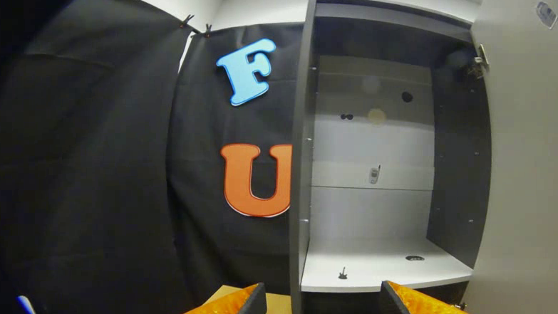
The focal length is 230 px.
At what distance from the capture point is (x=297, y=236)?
304mm

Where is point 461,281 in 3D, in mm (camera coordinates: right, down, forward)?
(323, 254, 254)

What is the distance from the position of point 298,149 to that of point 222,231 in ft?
2.105

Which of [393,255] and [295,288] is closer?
[295,288]

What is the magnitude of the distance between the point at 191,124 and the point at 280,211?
537 millimetres

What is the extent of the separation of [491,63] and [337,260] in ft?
1.870

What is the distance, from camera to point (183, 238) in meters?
0.841

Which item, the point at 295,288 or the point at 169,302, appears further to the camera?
the point at 169,302

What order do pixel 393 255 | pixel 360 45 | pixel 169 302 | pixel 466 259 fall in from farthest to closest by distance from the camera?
pixel 169 302 → pixel 360 45 → pixel 393 255 → pixel 466 259

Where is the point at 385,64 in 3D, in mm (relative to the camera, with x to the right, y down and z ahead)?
(298, -333, 587)

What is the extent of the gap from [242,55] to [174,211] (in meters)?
0.797

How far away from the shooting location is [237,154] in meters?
0.840

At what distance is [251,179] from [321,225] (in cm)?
34.2

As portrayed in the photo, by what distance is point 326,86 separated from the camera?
2.011ft

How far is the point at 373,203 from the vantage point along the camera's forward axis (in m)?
0.542

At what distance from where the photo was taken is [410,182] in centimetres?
52.6

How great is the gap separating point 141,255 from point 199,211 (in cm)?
32.1

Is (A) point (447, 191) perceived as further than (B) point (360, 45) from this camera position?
No

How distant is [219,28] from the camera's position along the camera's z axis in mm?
982

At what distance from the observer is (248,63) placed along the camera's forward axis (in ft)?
3.009

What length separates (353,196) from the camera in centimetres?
55.5

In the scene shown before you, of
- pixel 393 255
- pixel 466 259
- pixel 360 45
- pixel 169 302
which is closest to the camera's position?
pixel 466 259

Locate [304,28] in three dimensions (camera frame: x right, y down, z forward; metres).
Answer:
(0.028, -0.258, 0.339)
